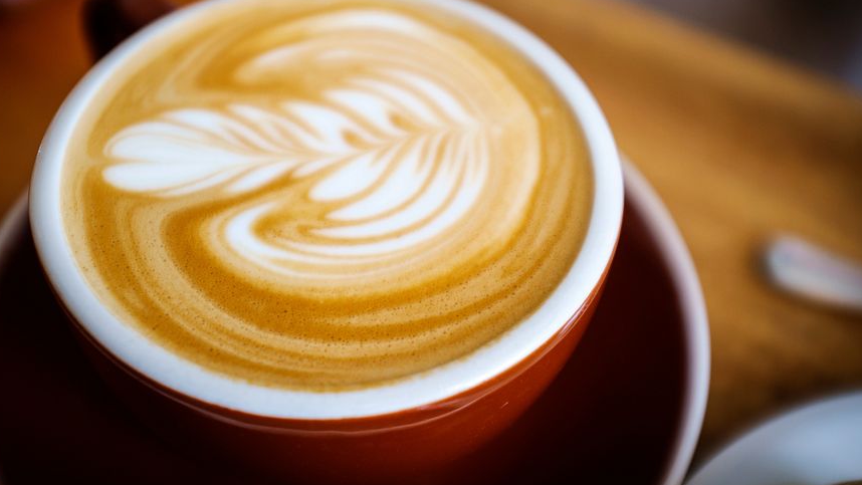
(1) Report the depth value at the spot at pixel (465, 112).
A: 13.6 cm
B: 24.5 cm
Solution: B
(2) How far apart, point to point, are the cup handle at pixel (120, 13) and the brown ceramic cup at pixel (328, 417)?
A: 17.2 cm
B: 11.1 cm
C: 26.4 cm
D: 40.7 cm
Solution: B
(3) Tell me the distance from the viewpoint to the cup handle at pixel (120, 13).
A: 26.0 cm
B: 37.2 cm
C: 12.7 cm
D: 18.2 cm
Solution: A
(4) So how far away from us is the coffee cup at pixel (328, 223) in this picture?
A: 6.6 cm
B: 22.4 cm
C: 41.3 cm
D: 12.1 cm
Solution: B
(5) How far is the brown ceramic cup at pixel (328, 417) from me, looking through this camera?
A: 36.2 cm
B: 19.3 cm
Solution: B
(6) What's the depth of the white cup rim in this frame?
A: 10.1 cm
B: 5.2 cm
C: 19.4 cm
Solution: C
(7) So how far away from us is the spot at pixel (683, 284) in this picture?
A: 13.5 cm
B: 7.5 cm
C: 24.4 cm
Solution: C
